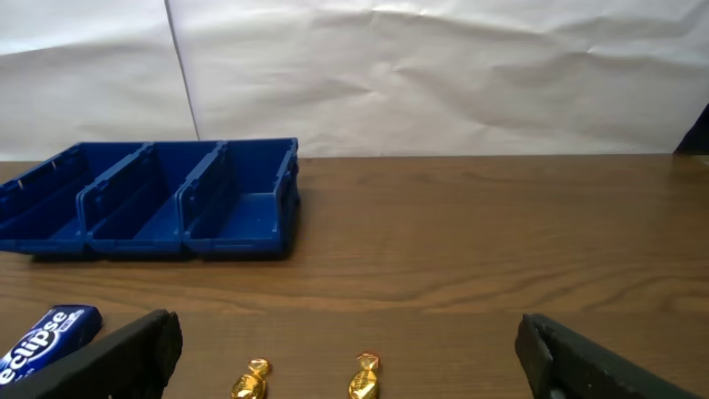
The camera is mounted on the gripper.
Suppose you trimmed away the left half of the picture. Would most of the blue pack remain?
=> no
If the frame were rotated by two half-turns, where would the blue pack sit relative to the gold candies, right or left?
=> left
If a hand at the photo's centre reaches for the tray located at (155, 246), does it go right or left?
=> left
